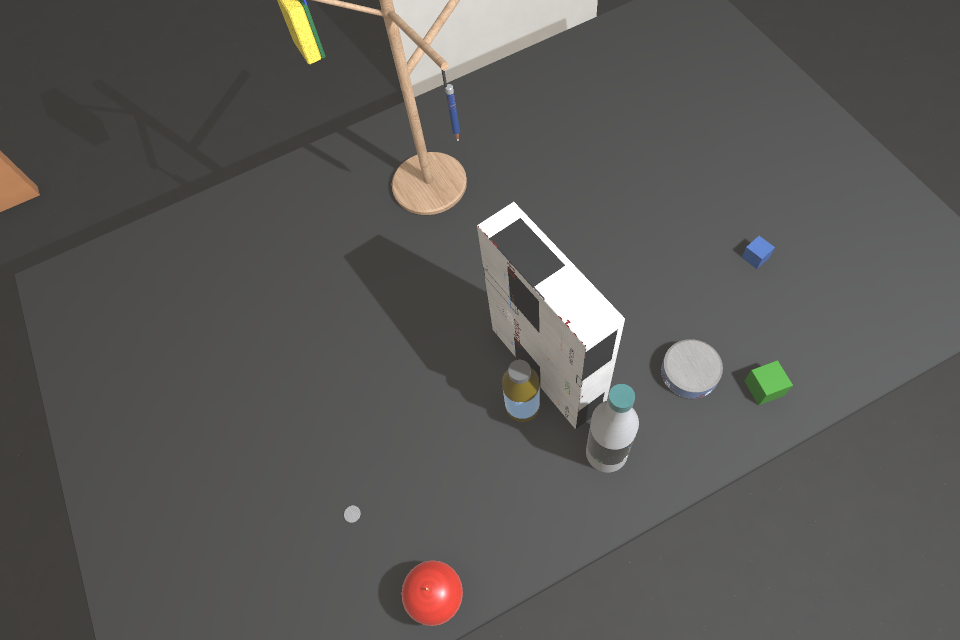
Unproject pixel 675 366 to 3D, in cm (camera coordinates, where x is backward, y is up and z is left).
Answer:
(-103.0, -6.9, -28.9)

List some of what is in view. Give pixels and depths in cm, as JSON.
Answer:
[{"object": "block", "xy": [758, 252], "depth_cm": 110.9}, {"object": "pen", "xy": [452, 110], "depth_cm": 90.7}]

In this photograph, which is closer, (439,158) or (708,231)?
(708,231)

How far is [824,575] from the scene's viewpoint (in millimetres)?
1567

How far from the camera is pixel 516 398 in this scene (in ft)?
3.157

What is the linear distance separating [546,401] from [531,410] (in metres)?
0.053

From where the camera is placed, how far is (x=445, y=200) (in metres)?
1.229

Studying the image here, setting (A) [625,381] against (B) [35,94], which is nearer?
(A) [625,381]

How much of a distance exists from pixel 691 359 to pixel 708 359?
25mm

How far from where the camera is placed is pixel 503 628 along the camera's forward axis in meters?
1.573

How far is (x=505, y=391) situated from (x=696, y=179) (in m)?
0.549

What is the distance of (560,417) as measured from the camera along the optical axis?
1.046 metres

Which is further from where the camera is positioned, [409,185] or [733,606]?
[733,606]

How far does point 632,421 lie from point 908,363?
1.592ft

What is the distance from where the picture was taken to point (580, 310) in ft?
2.607

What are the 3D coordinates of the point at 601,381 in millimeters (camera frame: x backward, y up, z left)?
(-924, -81, -161)

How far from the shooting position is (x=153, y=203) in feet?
7.276

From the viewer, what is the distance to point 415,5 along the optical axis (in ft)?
6.568
